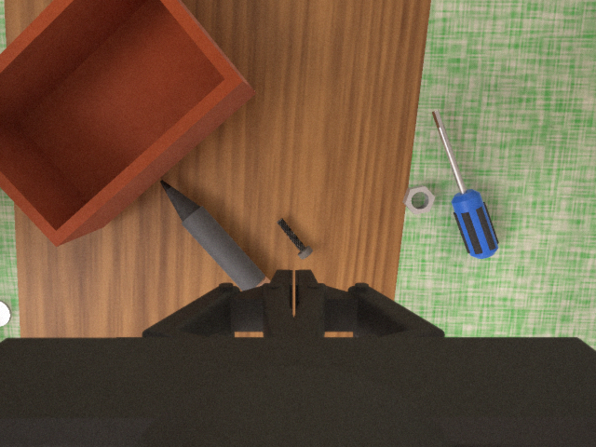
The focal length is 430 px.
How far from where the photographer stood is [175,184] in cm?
27.7

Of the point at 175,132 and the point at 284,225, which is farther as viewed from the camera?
the point at 284,225

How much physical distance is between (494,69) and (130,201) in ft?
0.78

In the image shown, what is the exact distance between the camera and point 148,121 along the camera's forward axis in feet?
0.88

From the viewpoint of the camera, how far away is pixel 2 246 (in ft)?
0.95

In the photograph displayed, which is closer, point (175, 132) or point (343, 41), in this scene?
point (175, 132)

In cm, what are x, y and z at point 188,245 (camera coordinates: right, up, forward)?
(-7.2, -1.4, 28.4)

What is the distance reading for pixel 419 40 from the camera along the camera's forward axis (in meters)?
0.26

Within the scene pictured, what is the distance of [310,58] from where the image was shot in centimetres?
26.0

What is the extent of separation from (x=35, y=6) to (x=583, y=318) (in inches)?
15.60

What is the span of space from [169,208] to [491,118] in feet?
0.69

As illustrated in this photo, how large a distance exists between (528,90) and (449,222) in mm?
91

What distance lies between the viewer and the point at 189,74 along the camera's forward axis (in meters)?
0.26

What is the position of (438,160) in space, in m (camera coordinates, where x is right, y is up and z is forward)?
(0.087, 0.039, 0.269)

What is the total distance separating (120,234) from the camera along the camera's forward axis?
28.4 centimetres

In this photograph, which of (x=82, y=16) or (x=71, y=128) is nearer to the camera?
(x=82, y=16)

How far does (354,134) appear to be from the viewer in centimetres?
26.8
